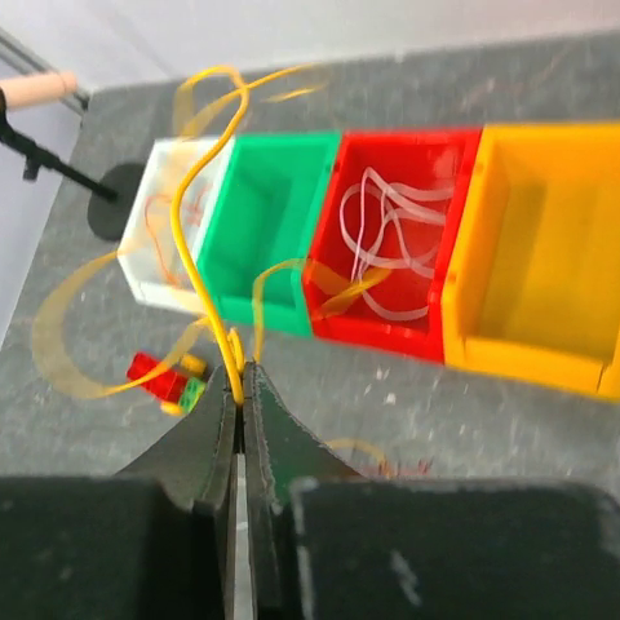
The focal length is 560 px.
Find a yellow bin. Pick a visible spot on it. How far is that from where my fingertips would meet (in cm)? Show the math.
Where the fingertips would meet: at (241, 376), depth ≈ 14.9 cm
Yellow bin: at (548, 274), depth ≈ 44.3 cm
Forward = object depth - fingertip depth = 44.3 - 14.9 = 29.4 cm
Right of the fingertips ≈ 24.2 cm
Down from the fingertips ≈ -4.6 cm
Straight-line distance = √(forward² + right² + down²) = √(29.4² + 24.2² + (-4.6)²) = 38.4 cm
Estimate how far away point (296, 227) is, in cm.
59.2
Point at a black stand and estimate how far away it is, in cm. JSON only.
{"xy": [114, 193], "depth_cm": 74.9}
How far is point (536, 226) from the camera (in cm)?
45.8
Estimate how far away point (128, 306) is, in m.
0.71
